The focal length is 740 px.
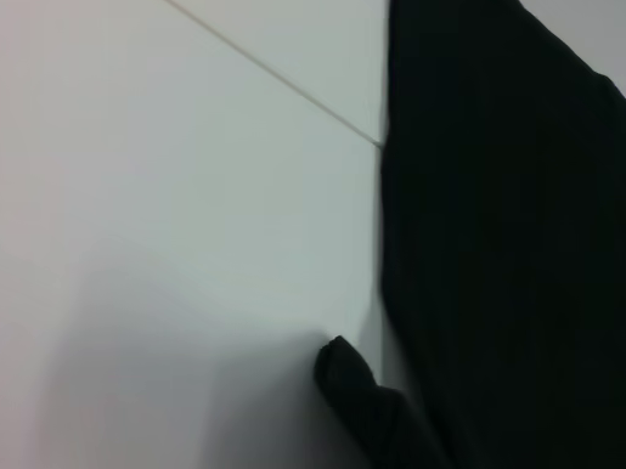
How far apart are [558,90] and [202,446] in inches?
16.30

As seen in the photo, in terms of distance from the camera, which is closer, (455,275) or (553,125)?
(455,275)

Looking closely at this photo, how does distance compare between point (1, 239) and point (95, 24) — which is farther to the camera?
point (95, 24)

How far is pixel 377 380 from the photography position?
1.000 ft

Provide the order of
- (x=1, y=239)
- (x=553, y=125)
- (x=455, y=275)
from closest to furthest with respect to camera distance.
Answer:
(x=1, y=239) → (x=455, y=275) → (x=553, y=125)

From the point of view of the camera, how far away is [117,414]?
0.737 feet

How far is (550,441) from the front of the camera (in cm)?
35.8

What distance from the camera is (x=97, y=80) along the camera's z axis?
276mm

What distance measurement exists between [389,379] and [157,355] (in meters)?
0.109

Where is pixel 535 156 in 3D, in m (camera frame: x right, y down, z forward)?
(0.142, -0.050, 0.481)

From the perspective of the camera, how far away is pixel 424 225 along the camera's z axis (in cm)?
37.1

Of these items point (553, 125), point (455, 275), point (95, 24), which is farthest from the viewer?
point (553, 125)

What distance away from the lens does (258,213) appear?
0.991ft

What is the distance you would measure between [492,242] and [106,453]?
25.2 cm

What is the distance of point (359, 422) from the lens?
0.262 meters

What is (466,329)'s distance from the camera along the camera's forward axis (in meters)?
0.355

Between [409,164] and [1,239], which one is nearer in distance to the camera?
[1,239]

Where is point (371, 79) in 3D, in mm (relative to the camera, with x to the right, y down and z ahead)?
(31, -83, 398)

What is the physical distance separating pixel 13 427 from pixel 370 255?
17.9cm

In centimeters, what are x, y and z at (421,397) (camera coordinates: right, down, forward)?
(4.6, 7.0, 31.8)

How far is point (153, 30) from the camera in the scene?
30.9cm

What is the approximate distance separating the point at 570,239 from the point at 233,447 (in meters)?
0.291

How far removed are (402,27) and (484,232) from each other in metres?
0.133
